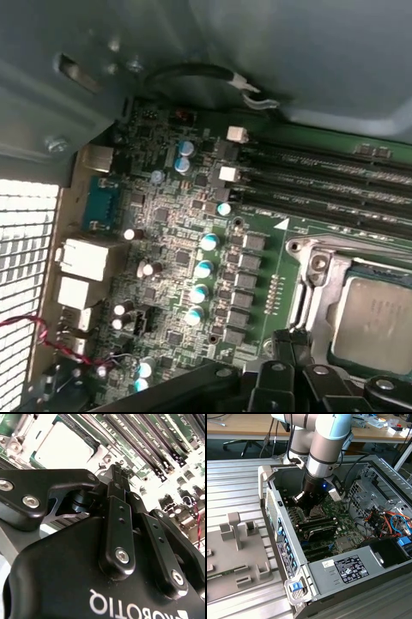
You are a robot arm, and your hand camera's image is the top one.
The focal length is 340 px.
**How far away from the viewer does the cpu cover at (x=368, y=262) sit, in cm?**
The camera is 16.5 cm from the cpu cover at (x=368, y=262).

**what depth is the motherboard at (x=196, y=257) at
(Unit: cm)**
Depth: 18.8 cm.

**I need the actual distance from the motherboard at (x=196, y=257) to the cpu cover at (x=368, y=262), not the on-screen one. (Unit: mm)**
roughly 88 mm

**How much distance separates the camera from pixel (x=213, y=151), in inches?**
The depth is 7.3 in.

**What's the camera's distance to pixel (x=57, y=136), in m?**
Around 0.126 m.

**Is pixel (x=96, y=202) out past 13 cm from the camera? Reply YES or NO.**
YES.

